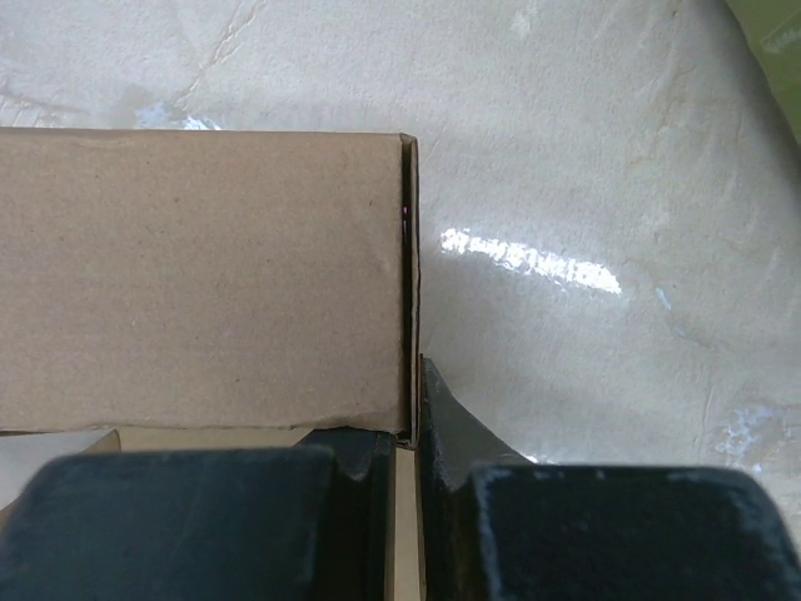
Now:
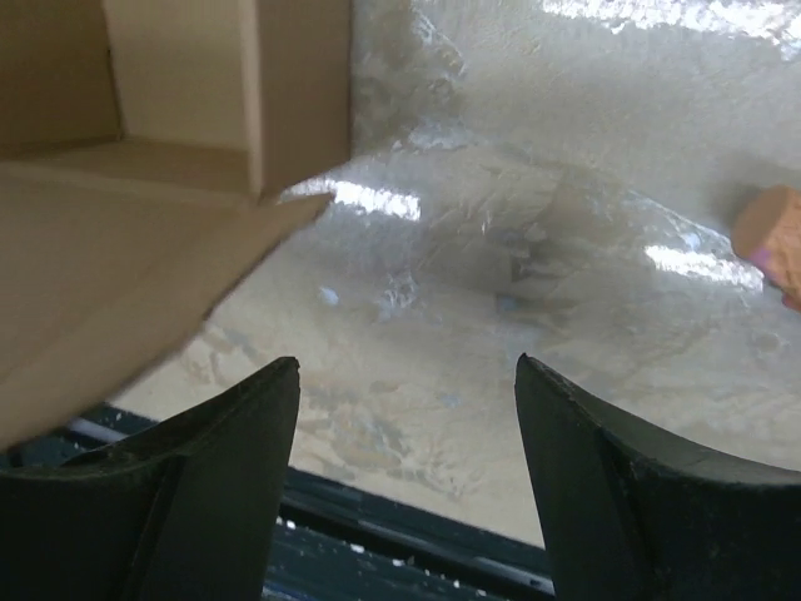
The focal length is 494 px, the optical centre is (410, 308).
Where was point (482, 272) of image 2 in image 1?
out of view
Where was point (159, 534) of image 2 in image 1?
on the gripper
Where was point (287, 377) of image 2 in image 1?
on the gripper
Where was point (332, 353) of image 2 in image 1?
out of view
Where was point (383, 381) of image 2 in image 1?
out of view
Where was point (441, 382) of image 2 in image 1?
out of view
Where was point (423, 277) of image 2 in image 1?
out of view
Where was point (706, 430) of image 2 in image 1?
out of view
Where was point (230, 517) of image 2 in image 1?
on the gripper
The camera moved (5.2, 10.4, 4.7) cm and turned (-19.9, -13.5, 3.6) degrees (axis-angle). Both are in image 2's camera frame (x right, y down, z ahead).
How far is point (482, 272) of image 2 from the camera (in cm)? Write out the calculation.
Match in image 1: out of view, so can't triangulate
Depth ≈ 19.1 cm
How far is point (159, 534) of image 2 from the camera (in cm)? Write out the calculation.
Match in image 1: it moves with the camera, so can't triangulate
Depth ≈ 6.7 cm
